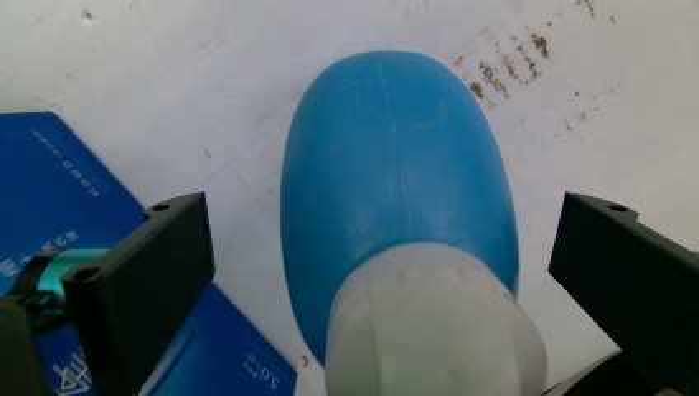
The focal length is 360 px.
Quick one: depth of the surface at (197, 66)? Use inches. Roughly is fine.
8 in
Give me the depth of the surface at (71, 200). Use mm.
190 mm
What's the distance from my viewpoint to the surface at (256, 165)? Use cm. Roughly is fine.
23 cm
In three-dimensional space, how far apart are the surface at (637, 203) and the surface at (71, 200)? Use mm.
354 mm
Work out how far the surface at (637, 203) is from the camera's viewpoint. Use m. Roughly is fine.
0.25 m
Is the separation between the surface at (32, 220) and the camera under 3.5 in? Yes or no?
no
